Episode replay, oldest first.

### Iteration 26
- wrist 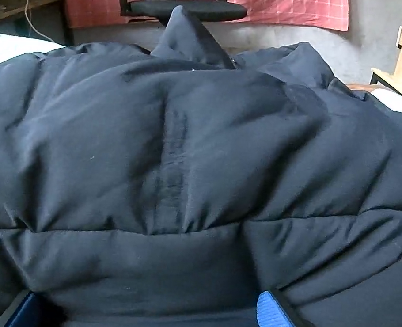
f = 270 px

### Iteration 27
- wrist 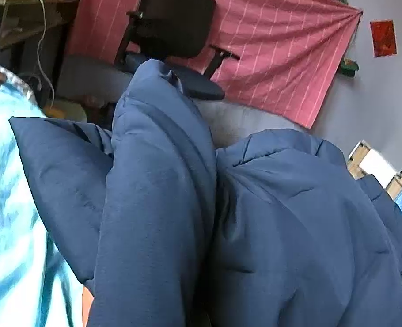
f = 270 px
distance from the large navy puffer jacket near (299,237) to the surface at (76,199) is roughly 13.4 cm
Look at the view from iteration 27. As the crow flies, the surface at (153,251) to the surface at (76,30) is 164.9 cm.
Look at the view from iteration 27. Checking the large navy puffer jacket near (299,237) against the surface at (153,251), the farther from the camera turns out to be the large navy puffer jacket near (299,237).
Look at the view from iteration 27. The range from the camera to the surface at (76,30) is 133.8 cm.
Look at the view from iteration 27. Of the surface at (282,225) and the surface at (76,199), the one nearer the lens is the surface at (76,199).
